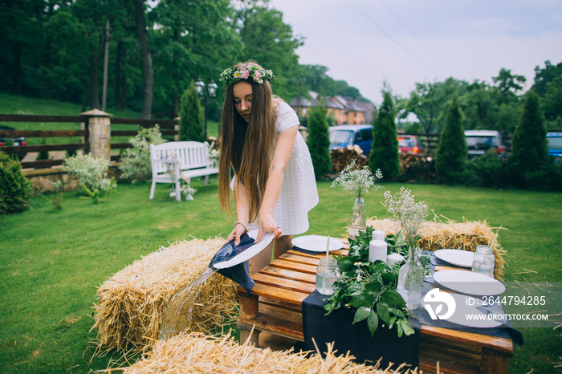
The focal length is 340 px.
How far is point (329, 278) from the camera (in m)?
1.804
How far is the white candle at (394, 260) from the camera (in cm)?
186.1
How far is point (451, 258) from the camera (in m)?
2.346
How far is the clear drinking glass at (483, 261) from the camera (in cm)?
195.7
